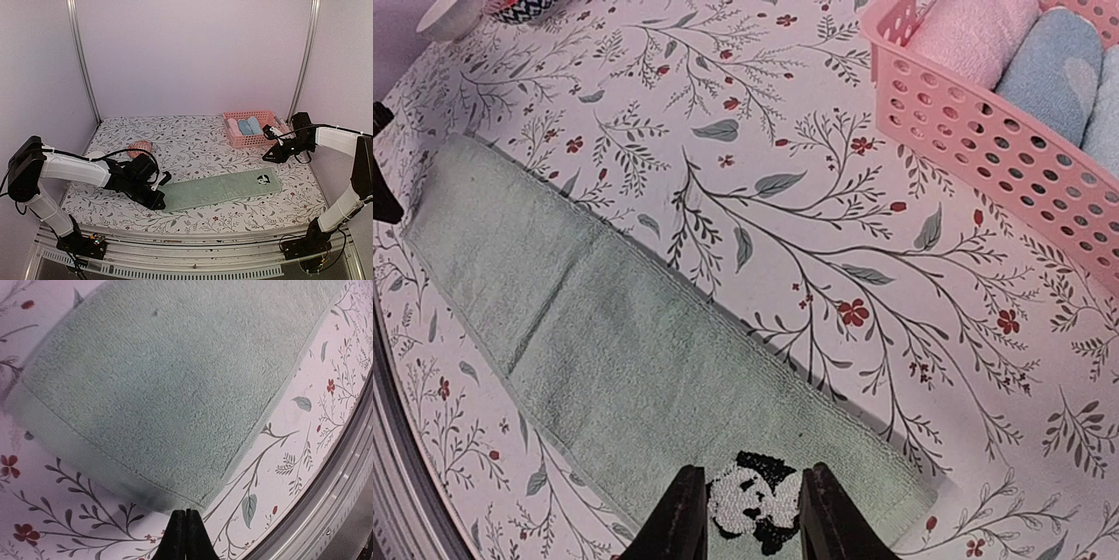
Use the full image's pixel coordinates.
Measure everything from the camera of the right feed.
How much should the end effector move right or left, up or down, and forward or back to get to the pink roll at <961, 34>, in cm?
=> Right: 12.0 centimeters, up: 13.8 centimeters and forward: 15.2 centimeters.
